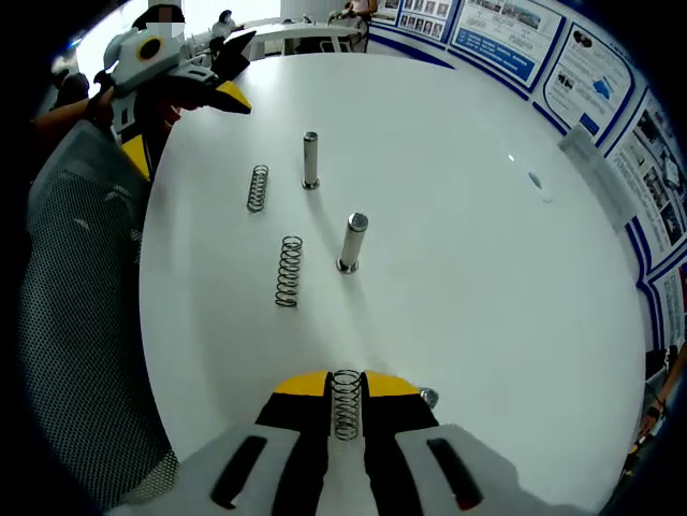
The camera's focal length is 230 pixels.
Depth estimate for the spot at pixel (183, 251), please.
approx. 16.5 centimeters
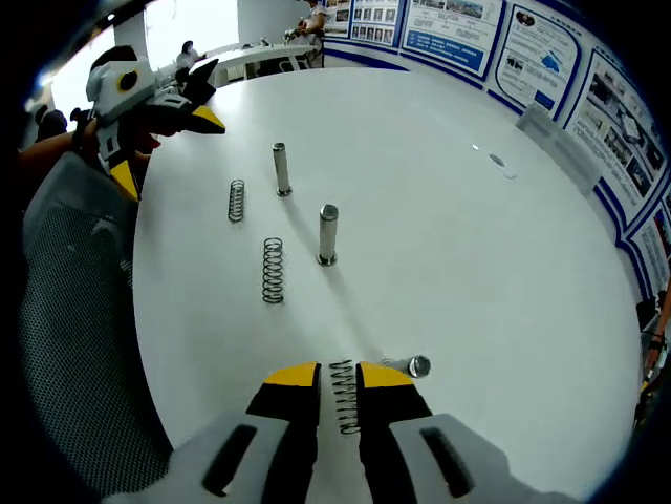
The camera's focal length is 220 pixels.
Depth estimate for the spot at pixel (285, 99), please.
approx. 37.3 centimeters
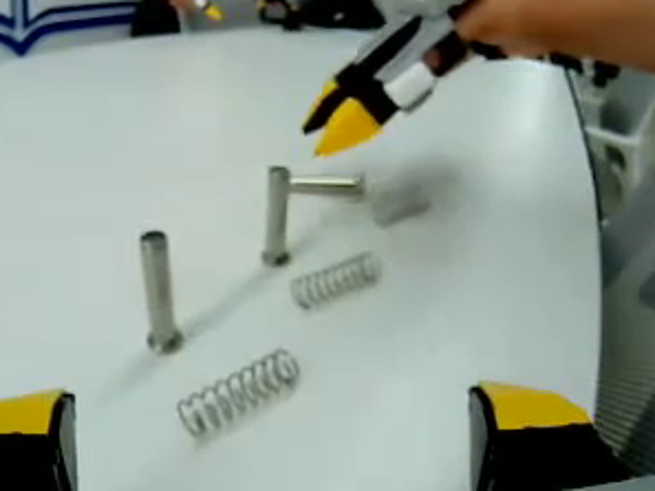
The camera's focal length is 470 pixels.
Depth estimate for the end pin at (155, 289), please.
approx. 18.4 centimeters
